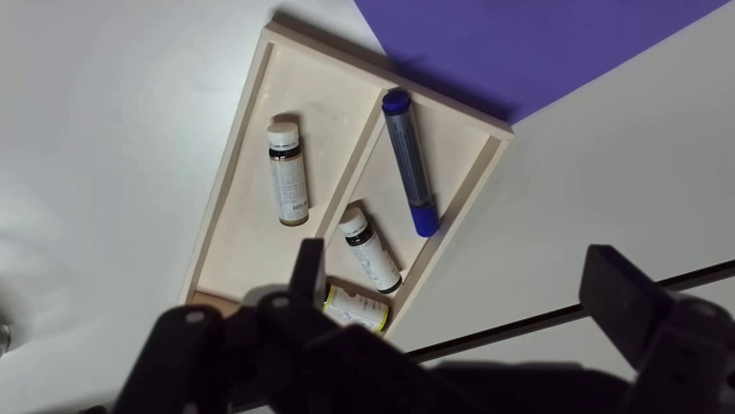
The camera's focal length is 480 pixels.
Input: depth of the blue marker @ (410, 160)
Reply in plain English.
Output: The distance between the lens and the blue marker @ (410, 160) is 33.0 cm.
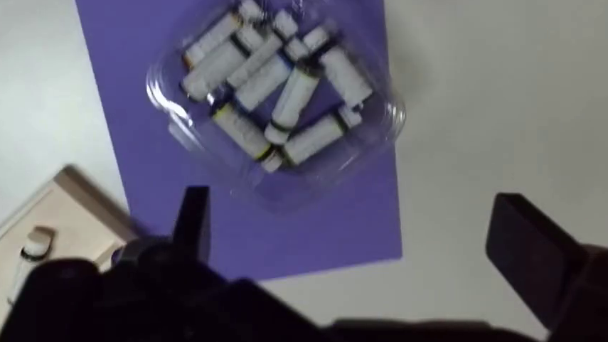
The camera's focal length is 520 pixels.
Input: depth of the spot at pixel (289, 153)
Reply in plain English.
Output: The distance between the lens and the spot at pixel (289, 153) is 46.5 cm.
